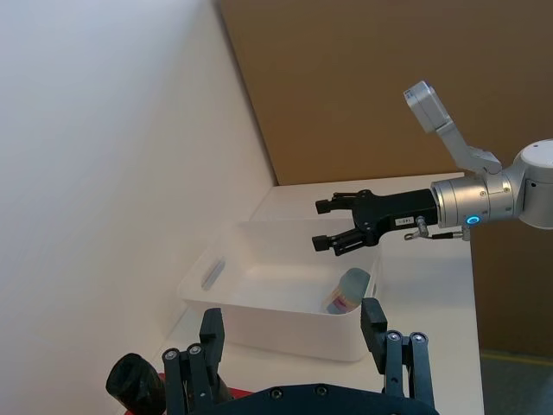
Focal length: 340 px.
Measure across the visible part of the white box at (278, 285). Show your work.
Physical size ≈ 21.6 cm
Edges: (269, 350), (288, 220)
Size in the image = √((288 - 269)² + (350 - 220)²) = 131 px
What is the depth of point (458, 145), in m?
0.352
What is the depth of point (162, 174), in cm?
62.5
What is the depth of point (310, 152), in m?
0.899
